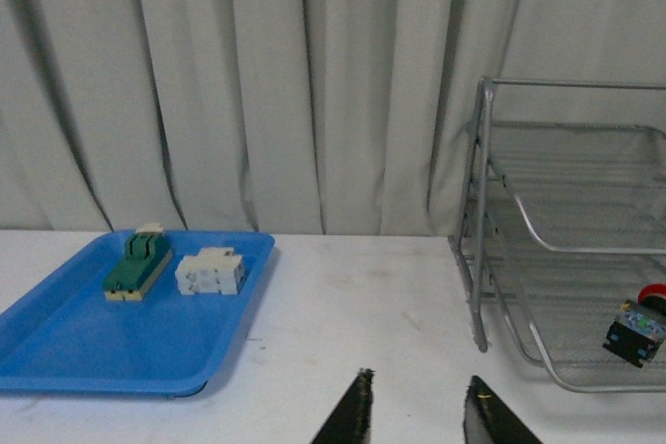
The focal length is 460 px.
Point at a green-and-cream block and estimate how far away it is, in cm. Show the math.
Pixel: (136, 267)
Edges: (122, 256), (156, 280)
Size in the image = √((156 - 122)² + (280 - 256)²) = 42 px
Actual size ≈ 5.6 cm
Depth = focal length · actual size / size in the image = 460 · 5.6 / 42 = 61.3 cm
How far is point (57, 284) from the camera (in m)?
0.57
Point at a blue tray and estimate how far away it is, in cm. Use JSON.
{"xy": [127, 315], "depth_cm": 55.0}
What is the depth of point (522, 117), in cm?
64.0
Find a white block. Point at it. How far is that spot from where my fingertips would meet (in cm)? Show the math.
Where the fingertips would meet: at (411, 374), depth ≈ 10.2 cm
White block: at (209, 271), depth ≈ 57.9 cm
Ahead = object depth - fingertip depth = 57.9 - 10.2 = 47.7 cm
Right of the fingertips ≈ -21.1 cm
Down from the fingertips ≈ -2.8 cm
Distance = √(ahead² + right² + down²) = √(47.7² + (-21.1)² + (-2.8)²) = 52.2 cm
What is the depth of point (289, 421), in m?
0.42
